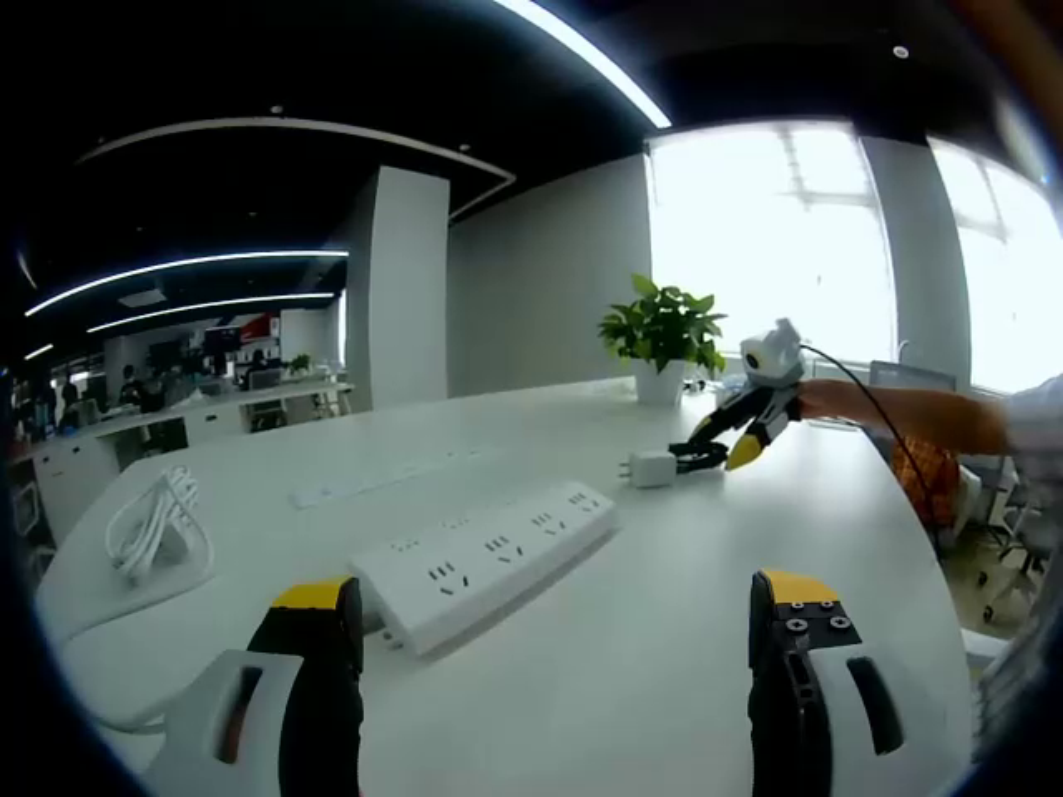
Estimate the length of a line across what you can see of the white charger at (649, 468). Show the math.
True span ≈ 5.7 cm
Edges: (626, 470), (676, 467)
Span in the image = √((676 − 626)² + (470 − 467)²) = 50 px
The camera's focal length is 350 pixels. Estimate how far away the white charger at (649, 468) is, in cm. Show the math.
Depth = focal length × true span / span in the image = 350 × 5.7 / 50 = 39.9 cm
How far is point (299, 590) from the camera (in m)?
0.078
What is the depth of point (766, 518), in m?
0.281
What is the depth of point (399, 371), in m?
2.735
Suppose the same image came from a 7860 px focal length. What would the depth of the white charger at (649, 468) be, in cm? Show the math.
Depth = focal length × true span / span in the image = 7860 × 5.7 / 50 = 896.0 cm
